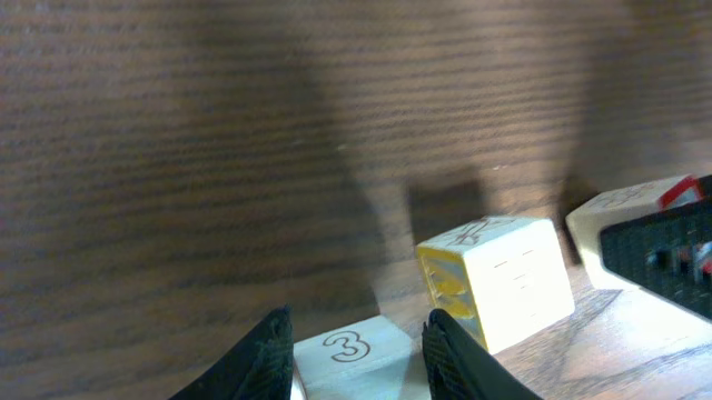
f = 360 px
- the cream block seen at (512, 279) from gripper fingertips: 4.5 centimeters
